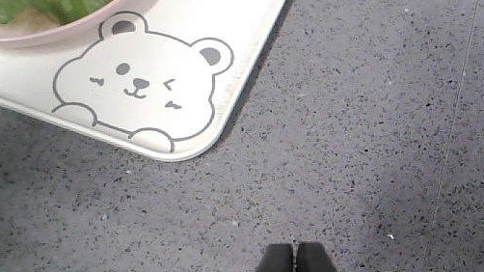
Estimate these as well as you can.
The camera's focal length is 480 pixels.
Is the bear drawing's width bigger than 20 centimeters?
Options: No | Yes
Answer: No
